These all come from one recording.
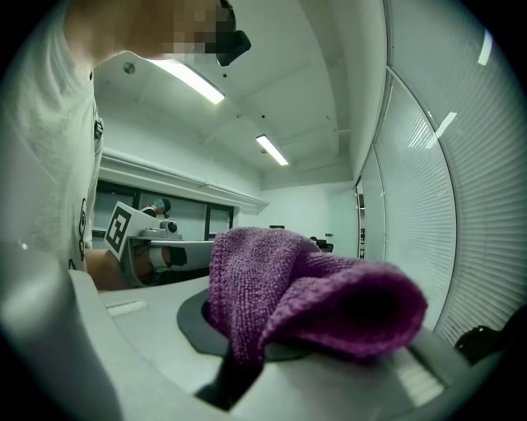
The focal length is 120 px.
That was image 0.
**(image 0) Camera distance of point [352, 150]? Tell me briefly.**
It's 260 centimetres away.

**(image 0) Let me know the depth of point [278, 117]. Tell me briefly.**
Roughly 225 centimetres.

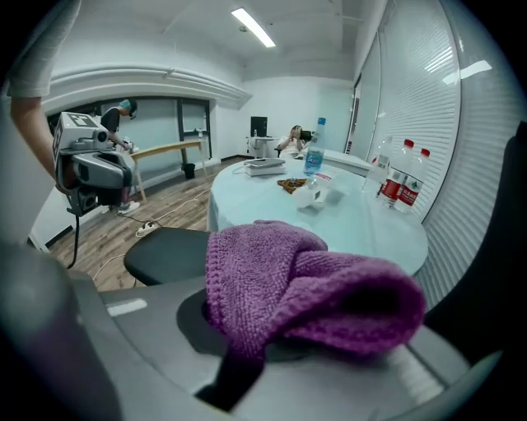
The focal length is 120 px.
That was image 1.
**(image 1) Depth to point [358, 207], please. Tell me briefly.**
I'd estimate 30 centimetres.

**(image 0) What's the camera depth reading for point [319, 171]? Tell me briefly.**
Roughly 357 centimetres.

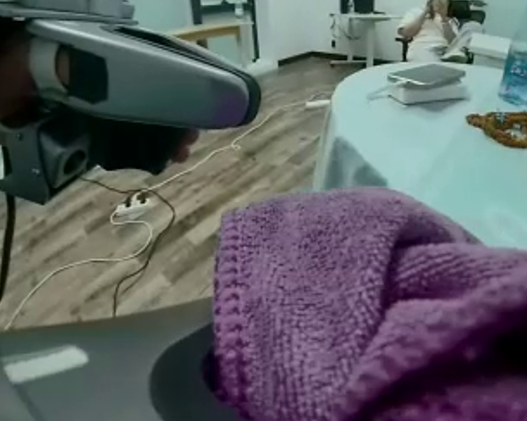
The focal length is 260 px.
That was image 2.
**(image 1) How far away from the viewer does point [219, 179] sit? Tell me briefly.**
Depth: 40 centimetres.

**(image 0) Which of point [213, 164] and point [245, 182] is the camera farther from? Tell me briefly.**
Point [245, 182] is further away.

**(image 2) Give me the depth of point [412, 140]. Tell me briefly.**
It's about 28 centimetres away.

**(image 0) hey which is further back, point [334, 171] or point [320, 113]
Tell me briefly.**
Point [334, 171].

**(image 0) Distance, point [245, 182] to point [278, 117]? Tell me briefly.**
Approximately 218 centimetres.

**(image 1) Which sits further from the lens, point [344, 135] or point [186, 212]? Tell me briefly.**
I think point [344, 135].

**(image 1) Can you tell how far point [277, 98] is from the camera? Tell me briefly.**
Somewhere near 277 centimetres.

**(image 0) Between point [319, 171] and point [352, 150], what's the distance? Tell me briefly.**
Roughly 114 centimetres in a straight line.

